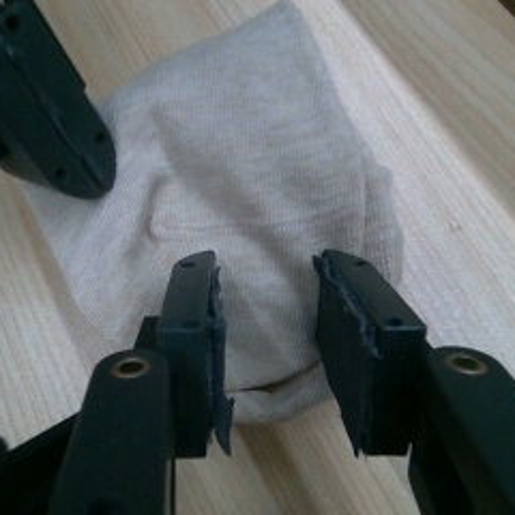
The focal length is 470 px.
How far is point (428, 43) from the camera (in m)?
0.145
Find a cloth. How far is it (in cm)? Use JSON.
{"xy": [254, 181], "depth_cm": 9.1}
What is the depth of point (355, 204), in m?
0.091
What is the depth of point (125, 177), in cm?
9.8
